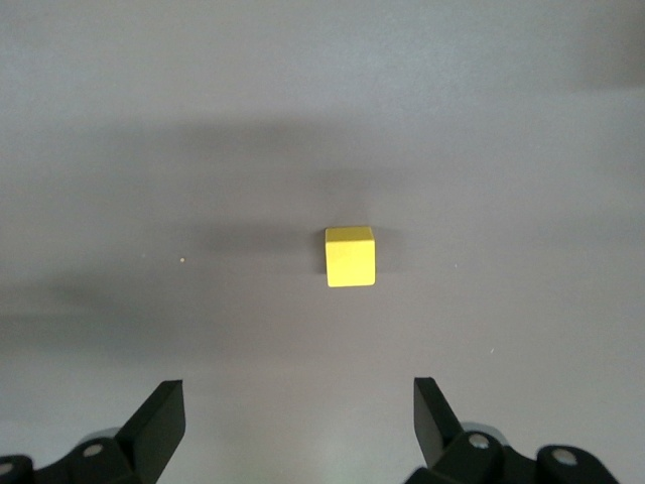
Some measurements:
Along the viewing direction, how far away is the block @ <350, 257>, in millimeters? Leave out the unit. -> 396
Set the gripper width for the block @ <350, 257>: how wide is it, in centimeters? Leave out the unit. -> 5.1
